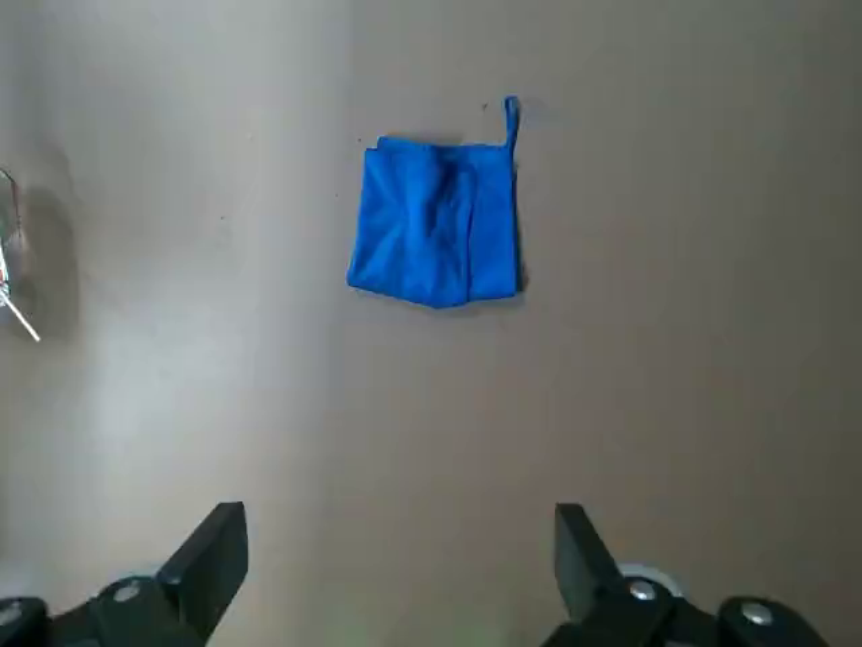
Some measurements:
To line the gripper up with the dishcloth, it should move 1 centimetre to the right and 11 centimetres up.
Moving straight along its axis, the tool tip reaches the level of the dishcloth after 35 centimetres.
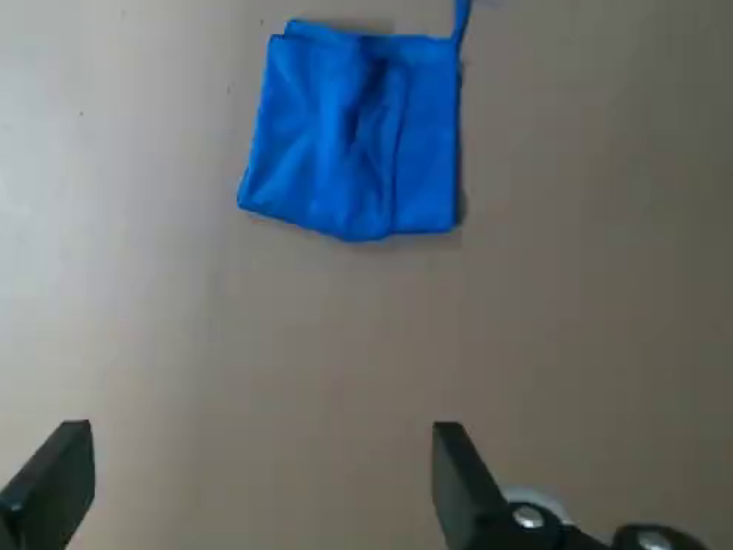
To line the gripper up with the dishcloth, it should move 5 centimetres to the right and 9 centimetres up.
Moving straight along its axis, the tool tip reaches the level of the dishcloth after 27 centimetres.
